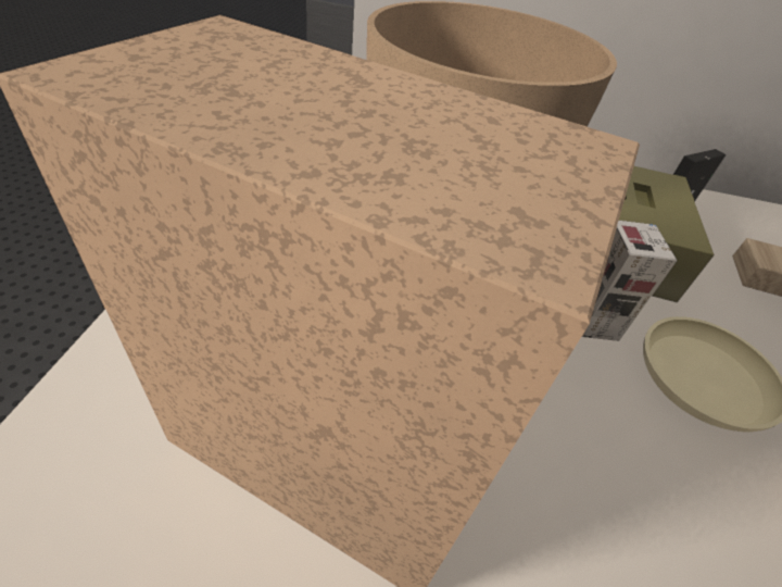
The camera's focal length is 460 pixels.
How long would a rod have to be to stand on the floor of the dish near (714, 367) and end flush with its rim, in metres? 0.012
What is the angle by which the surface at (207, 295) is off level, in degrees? 90
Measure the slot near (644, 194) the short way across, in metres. 0.016
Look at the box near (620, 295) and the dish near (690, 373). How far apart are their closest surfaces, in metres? 0.012
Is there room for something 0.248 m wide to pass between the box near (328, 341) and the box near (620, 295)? no
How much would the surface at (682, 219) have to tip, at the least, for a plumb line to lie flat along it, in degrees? 90
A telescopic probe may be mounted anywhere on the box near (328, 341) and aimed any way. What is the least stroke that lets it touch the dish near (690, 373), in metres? 0.139
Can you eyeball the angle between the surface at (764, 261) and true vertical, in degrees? 89
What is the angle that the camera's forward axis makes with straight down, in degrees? 46
